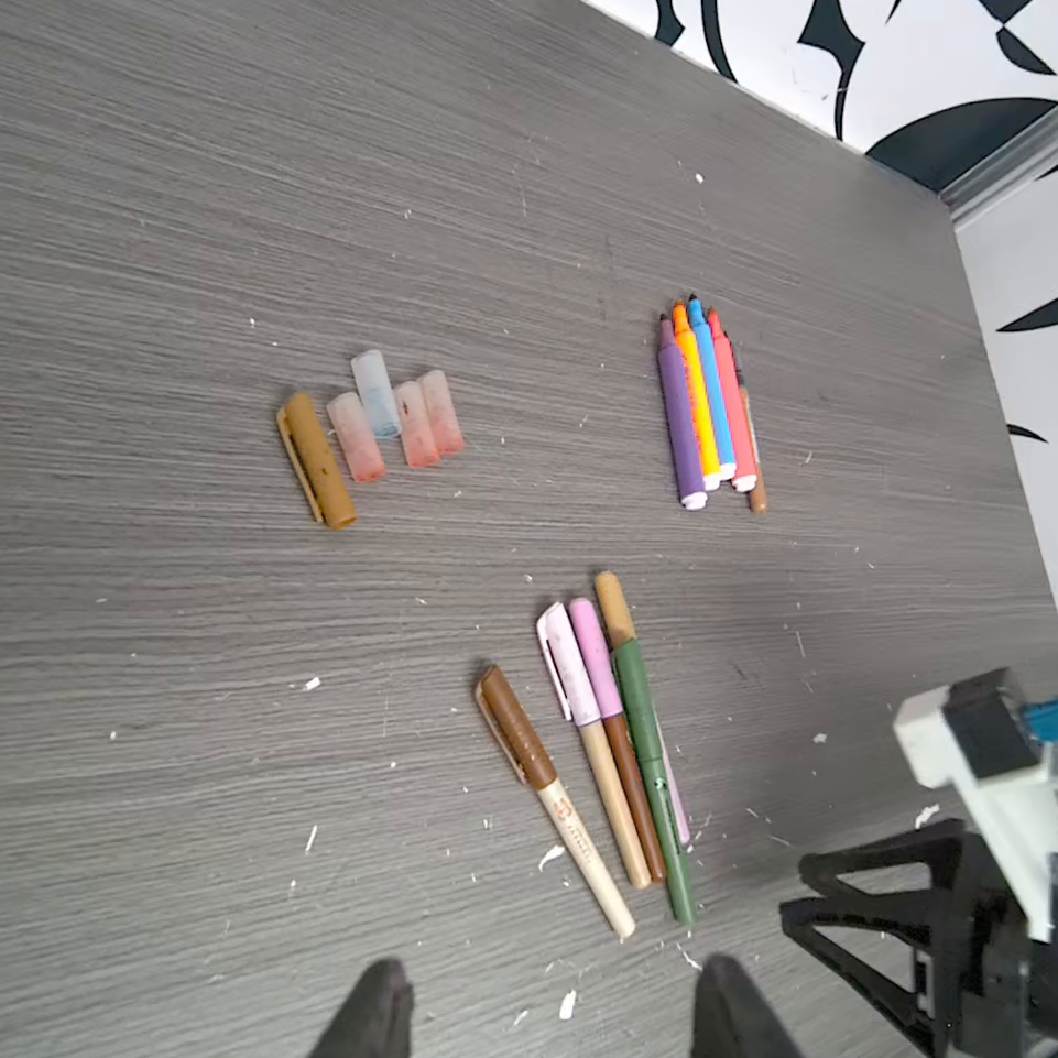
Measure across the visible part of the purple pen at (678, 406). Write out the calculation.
True size ≈ 12.1 cm
Edge pixels: (666, 318), (694, 509)
Size in pixels = sqrt((694 - 666)^2 + (509 - 318)^2) = 193 px
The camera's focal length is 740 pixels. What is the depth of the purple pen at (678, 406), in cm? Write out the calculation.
Distance from the camera = focal length * true size / size in pixels = 740 * 12.1 / 193 = 46.4 cm
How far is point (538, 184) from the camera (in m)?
0.46
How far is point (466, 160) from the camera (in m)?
0.43
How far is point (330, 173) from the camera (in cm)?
37.9
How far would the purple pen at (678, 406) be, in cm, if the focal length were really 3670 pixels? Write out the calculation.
Distance from the camera = focal length * true size / size in pixels = 3670 * 12.1 / 193 = 230.1 cm
